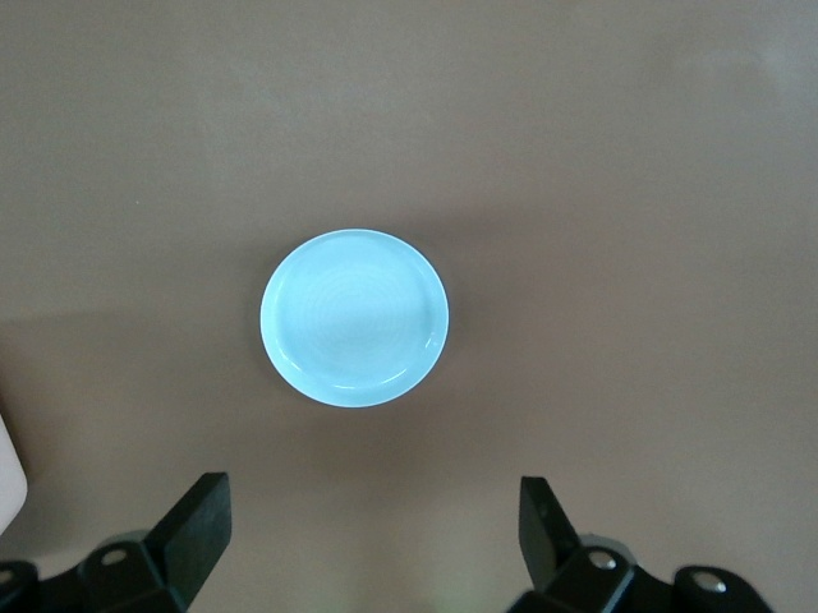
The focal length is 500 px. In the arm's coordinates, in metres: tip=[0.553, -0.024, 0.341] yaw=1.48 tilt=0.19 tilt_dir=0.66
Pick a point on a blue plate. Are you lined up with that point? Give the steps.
Blue plate: pixel (353, 305)
Going straight down, the gripper lands at: (352, 283)
Offset right in the image: about -0.001 m
Offset up in the image: about -0.023 m
Image right, in the arm's axes = (cos(yaw), sin(yaw)) = (cos(1.48), sin(1.48)) = (0.091, 0.996)
Image up, in the arm's axes = (-sin(yaw), cos(yaw)) = (-0.996, 0.091)
Move = offset right * image right + offset up * image up = -0.001 * (0.091, 0.996) + (-0.023) * (-0.996, 0.091) = (0.023, -0.003) m
Goal = tip + move = (0.553, -0.024) + (0.023, -0.003) = (0.576, -0.027) m
Distance to move = sqrt(0.023^2 + (-0.003)^2) = 0.023 m
Lined up (within 0.02 m)? 0.023 >= 0.02, so no
